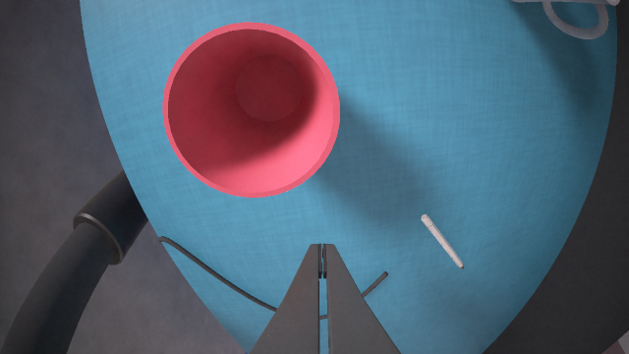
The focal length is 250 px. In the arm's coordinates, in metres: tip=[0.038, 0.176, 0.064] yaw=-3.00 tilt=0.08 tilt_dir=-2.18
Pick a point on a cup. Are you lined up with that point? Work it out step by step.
Cup: pixel (251, 109)
Spot straight below the gripper: (314, 173)
Offset right in the image ≈ -0.050 m
Offset up in the image ≈ 0.061 m
Image right, in the arm's axes = (cos(yaw), sin(yaw)) = (cos(-3.00), sin(-3.00)) = (-0.990, -0.141)
Image up, in the arm's axes = (-sin(yaw), cos(yaw)) = (0.141, -0.990)
Move = offset right × image right + offset up × image up = -0.050 × (-0.990, -0.141) + 0.061 × (0.141, -0.990) = (0.058, -0.053) m
Goal = tip + move = (0.038, 0.176) + (0.058, -0.053) = (0.096, 0.123) m
Distance to move = √(0.058² + (-0.053)²) = 0.079 m
Lined up (within 0.02 m)? 0.079 ≥ 0.02, so no
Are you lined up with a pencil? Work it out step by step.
Pencil: pixel (441, 240)
Spot straight below the gripper: (314, 173)
Offset right in the image ≈ 0.150 m
Offset up in the image ≈ -0.088 m
Image right, in the arm's axes = (cos(yaw), sin(yaw)) = (cos(-3.00), sin(-3.00)) = (-0.990, -0.141)
Image up, in the arm's axes = (-sin(yaw), cos(yaw)) = (0.141, -0.990)
Move = offset right × image right + offset up × image up = 0.150 × (-0.990, -0.141) + (-0.088) × (0.141, -0.990) = (-0.161, 0.066) m
Goal = tip + move = (0.038, 0.176) + (-0.161, 0.066) = (-0.123, 0.242) m
Distance to move = √((-0.161)² + 0.066²) = 0.174 m
Lined up (within 0.02 m)? 0.174 ≥ 0.02, so no
